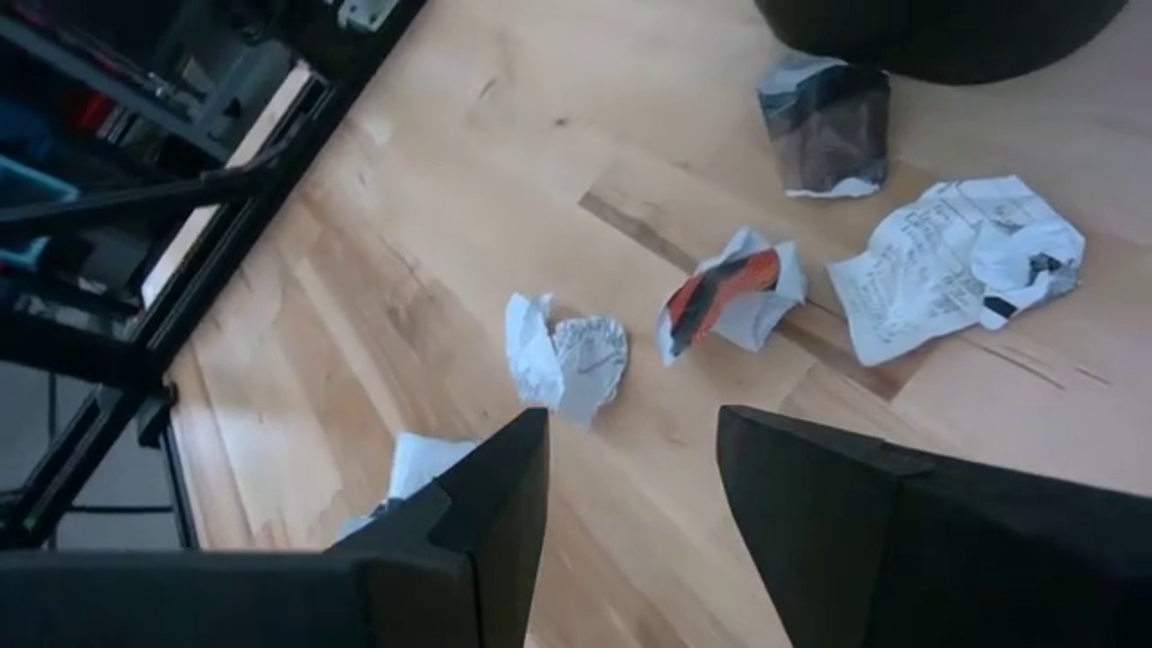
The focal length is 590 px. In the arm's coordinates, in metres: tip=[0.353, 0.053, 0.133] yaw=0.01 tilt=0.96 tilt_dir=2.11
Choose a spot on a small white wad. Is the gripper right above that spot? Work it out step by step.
Small white wad: pixel (569, 357)
Spot straight below the gripper: (828, 508)
Offset right in the image ≈ -0.093 m
Offset up in the image ≈ 0.071 m
Image right, in the arm's axes = (cos(yaw), sin(yaw)) = (cos(0.01), sin(0.01)) = (1.000, 0.010)
Image up, in the arm's axes = (-sin(yaw), cos(yaw)) = (-0.010, 1.000)
Move = offset right × image right + offset up × image up = -0.093 × (1.000, 0.010) + 0.071 × (-0.010, 1.000) = (-0.094, 0.070) m
Goal = tip + move = (0.353, 0.053) + (-0.094, 0.070) = (0.259, 0.123) m
Distance to move = √((-0.094)² + 0.070²) = 0.117 m
Lined up (within 0.02 m)? 0.117 ≥ 0.02, so no
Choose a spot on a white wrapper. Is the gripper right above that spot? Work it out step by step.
White wrapper: pixel (972, 261)
Spot straight below the gripper: (828, 508)
Offset right in the image ≈ 0.065 m
Offset up in the image ≈ 0.078 m
Image right, in the arm's axes = (cos(yaw), sin(yaw)) = (cos(0.01), sin(0.01)) = (1.000, 0.010)
Image up, in the arm's axes = (-sin(yaw), cos(yaw)) = (-0.010, 1.000)
Move = offset right × image right + offset up × image up = 0.065 × (1.000, 0.010) + 0.078 × (-0.010, 1.000) = (0.064, 0.079) m
Goal = tip + move = (0.353, 0.053) + (0.064, 0.079) = (0.417, 0.132) m
Distance to move = √(0.064² + 0.079²) = 0.102 m
Lined up (within 0.02 m)? 0.102 ≥ 0.02, so no
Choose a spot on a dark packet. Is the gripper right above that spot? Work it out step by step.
Dark packet: pixel (825, 126)
Spot straight below the gripper: (828, 508)
Offset right in the image ≈ 0.030 m
Offset up in the image ≈ 0.151 m
Image right, in the arm's axes = (cos(yaw), sin(yaw)) = (cos(0.01), sin(0.01)) = (1.000, 0.010)
Image up, in the arm's axes = (-sin(yaw), cos(yaw)) = (-0.010, 1.000)
Move = offset right × image right + offset up × image up = 0.030 × (1.000, 0.010) + 0.151 × (-0.010, 1.000) = (0.028, 0.151) m
Goal = tip + move = (0.353, 0.053) + (0.028, 0.151) = (0.381, 0.204) m
Distance to move = √(0.028² + 0.151²) = 0.154 m
Lined up (within 0.02 m)? 0.154 ≥ 0.02, so no
